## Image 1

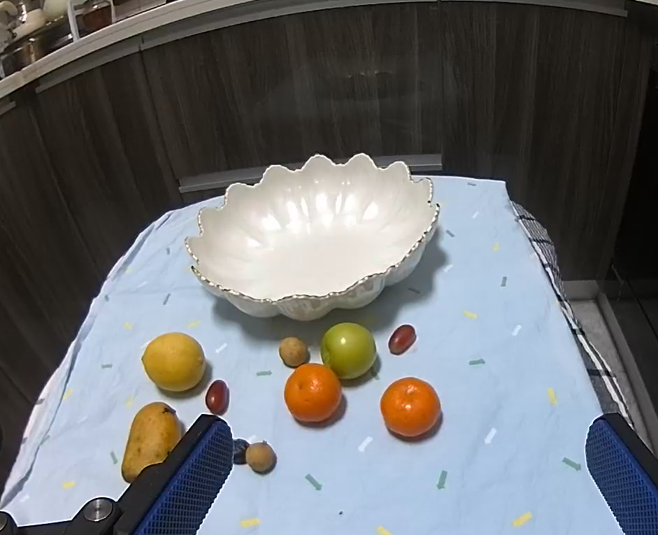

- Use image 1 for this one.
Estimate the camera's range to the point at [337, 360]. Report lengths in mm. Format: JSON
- {"result_mm": 344}
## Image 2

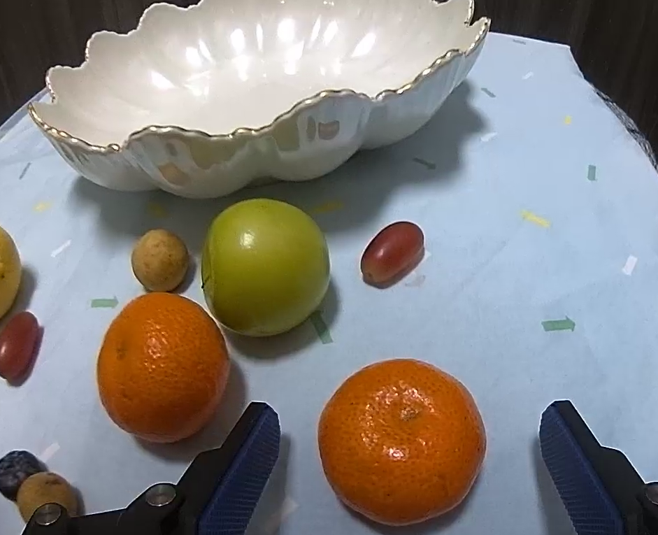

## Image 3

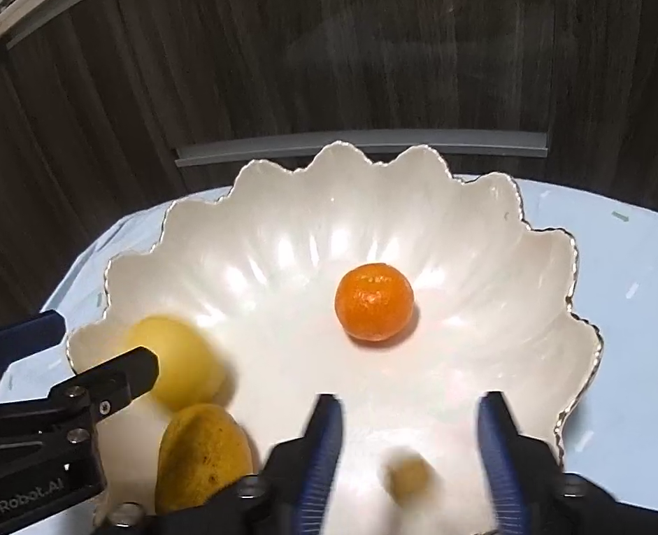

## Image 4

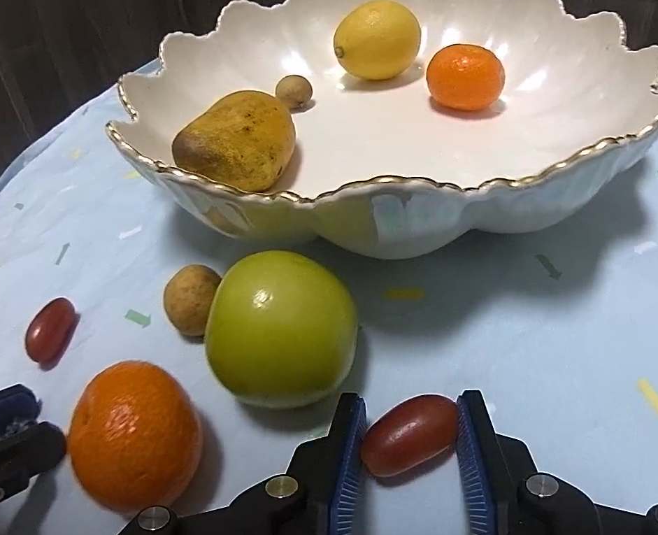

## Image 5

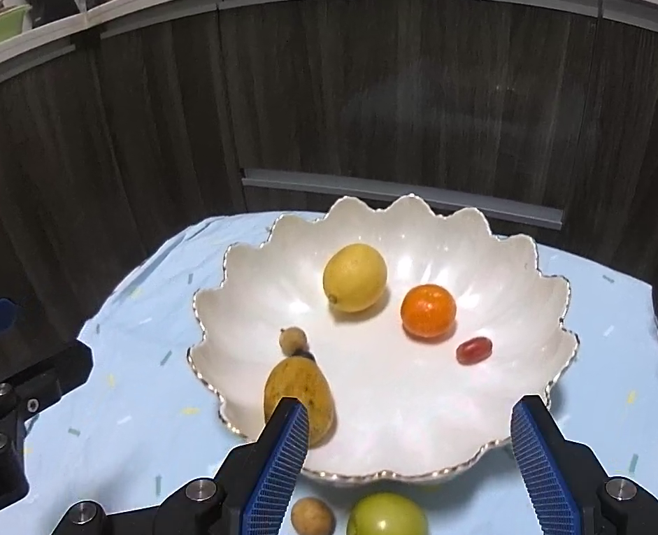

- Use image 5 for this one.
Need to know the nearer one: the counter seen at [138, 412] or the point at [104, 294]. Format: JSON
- {"result": "counter seen at [138, 412]"}
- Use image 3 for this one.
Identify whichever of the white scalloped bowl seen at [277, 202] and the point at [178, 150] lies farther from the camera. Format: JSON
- {"result": "point at [178, 150]"}
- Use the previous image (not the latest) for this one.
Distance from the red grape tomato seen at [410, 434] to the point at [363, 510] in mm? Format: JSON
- {"result_mm": 28}
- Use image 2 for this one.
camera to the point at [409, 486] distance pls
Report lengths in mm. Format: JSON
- {"result_mm": 90}
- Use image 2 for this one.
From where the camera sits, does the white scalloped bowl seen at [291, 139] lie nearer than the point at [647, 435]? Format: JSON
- {"result": false}
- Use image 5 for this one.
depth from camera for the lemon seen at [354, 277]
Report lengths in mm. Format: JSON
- {"result_mm": 351}
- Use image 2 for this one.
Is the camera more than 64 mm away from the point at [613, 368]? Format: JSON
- {"result": true}
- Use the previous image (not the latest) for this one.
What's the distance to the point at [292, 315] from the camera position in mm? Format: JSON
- {"result_mm": 112}
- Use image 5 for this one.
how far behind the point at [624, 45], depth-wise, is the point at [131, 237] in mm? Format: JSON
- {"result_mm": 638}
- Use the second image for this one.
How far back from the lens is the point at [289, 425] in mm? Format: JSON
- {"result_mm": 133}
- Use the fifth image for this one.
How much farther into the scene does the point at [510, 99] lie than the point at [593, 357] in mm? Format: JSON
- {"result_mm": 227}
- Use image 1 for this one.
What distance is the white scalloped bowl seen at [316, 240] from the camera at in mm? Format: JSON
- {"result_mm": 531}
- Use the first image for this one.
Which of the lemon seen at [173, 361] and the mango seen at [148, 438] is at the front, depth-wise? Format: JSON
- {"result": "mango"}
